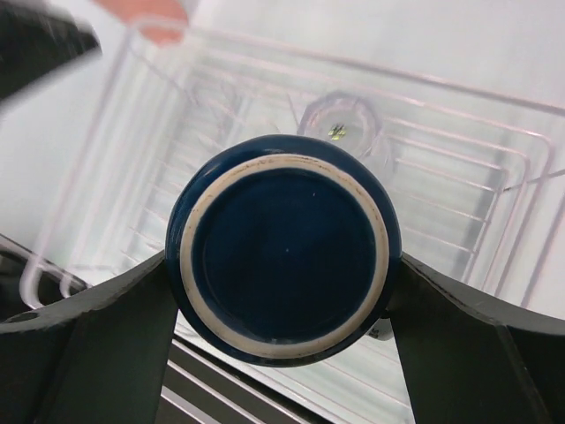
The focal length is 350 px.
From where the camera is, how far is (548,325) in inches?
2.59

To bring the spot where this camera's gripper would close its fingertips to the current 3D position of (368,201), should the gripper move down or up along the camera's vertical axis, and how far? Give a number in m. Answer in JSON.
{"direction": "up", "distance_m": 0.021}

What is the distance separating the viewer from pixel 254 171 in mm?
111

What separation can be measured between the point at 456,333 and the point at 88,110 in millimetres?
550

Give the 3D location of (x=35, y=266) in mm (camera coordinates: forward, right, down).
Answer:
(463, -341, 71)

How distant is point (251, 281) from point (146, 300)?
0.111 feet

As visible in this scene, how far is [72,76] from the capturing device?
0.508 metres

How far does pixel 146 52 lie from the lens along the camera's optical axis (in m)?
0.472

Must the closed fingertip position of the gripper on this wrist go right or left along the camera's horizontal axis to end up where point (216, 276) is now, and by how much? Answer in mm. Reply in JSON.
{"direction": "left", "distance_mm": 22}

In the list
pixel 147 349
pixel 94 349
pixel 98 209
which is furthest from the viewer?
pixel 98 209

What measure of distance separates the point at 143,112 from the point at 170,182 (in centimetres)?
11.0

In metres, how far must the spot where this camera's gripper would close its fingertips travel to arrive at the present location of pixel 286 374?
0.259

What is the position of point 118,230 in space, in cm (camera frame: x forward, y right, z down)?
(44.7, -21.9, 2.1)

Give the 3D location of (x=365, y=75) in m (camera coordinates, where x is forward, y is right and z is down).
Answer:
(0.378, 0.086, -0.152)

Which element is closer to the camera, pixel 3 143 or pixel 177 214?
pixel 177 214

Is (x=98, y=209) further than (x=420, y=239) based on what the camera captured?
Yes

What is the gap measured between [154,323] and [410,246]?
28.3 centimetres

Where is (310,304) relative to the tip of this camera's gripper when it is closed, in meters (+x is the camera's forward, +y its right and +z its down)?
(-0.030, 0.009, 0.014)

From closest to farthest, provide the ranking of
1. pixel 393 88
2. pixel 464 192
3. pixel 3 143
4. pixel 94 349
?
pixel 94 349, pixel 464 192, pixel 393 88, pixel 3 143

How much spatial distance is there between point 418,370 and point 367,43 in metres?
0.367

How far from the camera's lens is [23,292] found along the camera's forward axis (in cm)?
43.4

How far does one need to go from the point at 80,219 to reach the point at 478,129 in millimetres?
497

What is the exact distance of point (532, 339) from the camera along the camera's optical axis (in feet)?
0.182

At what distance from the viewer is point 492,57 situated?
341 mm

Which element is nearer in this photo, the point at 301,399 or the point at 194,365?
the point at 301,399

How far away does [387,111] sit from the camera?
0.365 m

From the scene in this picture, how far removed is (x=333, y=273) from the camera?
0.119m
